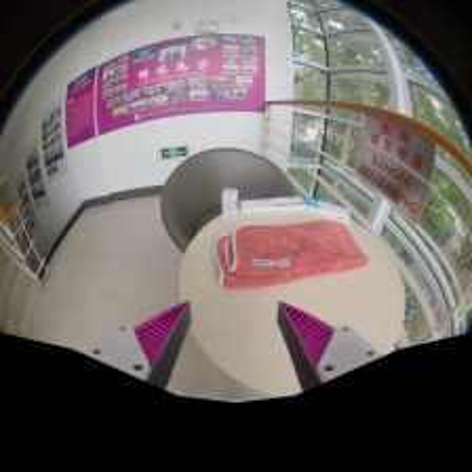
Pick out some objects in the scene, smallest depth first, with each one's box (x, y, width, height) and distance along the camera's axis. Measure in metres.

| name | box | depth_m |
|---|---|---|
| red towel | [215, 221, 154, 68] | 0.393 |
| small white box | [221, 188, 17, 29] | 0.521 |
| small white box | [306, 202, 44, 21] | 0.560 |
| small white box | [240, 198, 36, 17] | 0.581 |
| small white box | [274, 196, 32, 15] | 0.592 |
| gray chair | [160, 148, 135, 105] | 1.055 |
| green exit sign | [162, 148, 26, 10] | 2.070 |

